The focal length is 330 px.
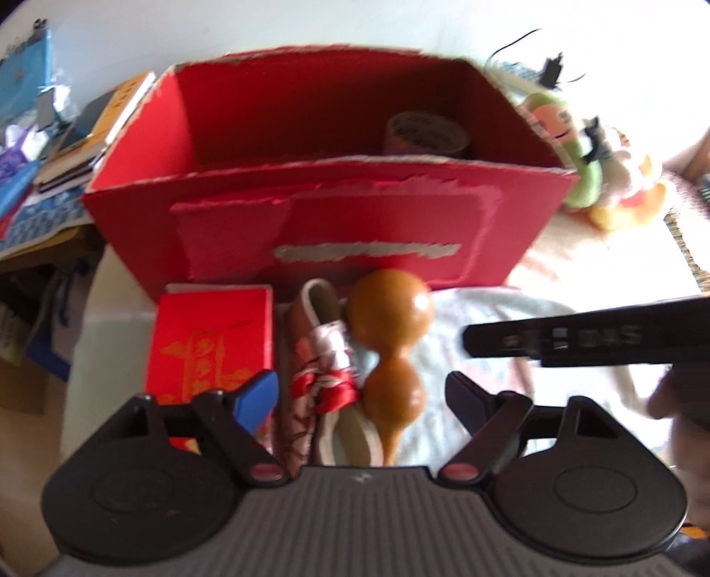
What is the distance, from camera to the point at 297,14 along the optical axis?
1.545 feet

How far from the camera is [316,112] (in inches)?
11.57

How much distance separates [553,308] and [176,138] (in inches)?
14.97

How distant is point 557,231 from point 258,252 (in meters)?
0.31

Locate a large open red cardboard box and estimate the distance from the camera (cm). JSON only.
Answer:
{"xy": [311, 231], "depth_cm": 18.0}

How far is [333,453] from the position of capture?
0.616 feet

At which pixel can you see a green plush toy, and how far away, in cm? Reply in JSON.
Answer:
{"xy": [577, 147], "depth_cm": 24.9}

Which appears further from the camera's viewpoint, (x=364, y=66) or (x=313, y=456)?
(x=364, y=66)

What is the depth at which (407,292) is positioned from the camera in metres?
0.20

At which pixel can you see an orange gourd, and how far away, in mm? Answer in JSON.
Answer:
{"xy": [391, 311], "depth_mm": 196}

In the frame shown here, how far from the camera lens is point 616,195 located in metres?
0.27

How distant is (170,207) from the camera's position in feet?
0.46

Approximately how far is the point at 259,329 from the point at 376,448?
0.10 m

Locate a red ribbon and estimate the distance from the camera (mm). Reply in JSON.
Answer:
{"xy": [338, 392], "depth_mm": 175}

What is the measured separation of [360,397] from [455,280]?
121mm

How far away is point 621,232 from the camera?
33.7 cm

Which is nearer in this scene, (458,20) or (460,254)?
(460,254)

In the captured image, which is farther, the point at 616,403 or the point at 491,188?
the point at 616,403

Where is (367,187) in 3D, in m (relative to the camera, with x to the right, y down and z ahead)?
(0.001, -0.053, 0.157)

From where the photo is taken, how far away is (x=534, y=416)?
0.08 meters

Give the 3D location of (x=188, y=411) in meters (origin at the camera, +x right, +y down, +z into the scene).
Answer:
(-0.053, 0.035, 0.084)

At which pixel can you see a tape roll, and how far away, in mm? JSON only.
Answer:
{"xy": [426, 133], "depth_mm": 328}
